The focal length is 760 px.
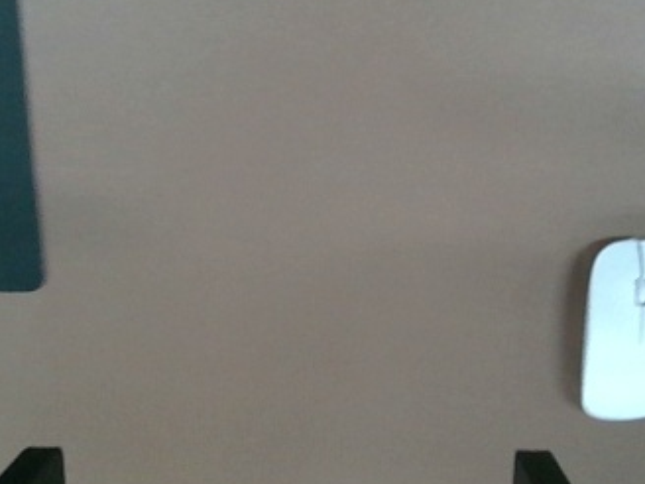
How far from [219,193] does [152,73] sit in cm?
7.6

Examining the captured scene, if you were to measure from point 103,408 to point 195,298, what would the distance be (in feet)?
0.306

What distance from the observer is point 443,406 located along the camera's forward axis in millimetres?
472

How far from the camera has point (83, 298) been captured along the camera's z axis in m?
0.453

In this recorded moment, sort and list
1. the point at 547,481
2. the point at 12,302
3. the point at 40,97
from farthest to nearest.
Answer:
the point at 12,302, the point at 40,97, the point at 547,481

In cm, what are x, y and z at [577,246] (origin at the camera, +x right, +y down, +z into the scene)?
(14.9, 0.3, 44.3)

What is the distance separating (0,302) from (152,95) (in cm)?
15.5

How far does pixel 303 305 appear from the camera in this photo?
17.88 inches

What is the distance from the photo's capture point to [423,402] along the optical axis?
1.548 ft

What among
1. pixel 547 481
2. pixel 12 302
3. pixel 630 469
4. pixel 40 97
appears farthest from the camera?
pixel 630 469

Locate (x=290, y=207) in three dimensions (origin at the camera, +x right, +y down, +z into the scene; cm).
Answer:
(-1.8, -2.0, 43.7)

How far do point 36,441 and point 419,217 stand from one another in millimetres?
274

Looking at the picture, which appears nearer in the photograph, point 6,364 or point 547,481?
point 547,481

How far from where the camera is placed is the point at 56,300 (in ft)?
1.489

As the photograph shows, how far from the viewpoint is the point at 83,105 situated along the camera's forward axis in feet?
1.381

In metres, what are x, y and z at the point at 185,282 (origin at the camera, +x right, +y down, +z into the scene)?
(-0.080, 0.023, 0.450)

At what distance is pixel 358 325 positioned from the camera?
45.8 cm

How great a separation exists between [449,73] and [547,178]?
0.272ft

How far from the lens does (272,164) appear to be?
0.430 metres

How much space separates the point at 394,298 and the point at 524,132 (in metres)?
0.121

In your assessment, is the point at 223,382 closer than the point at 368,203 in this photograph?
No

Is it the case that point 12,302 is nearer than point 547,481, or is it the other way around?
point 547,481

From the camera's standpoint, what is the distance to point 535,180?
43.2 centimetres
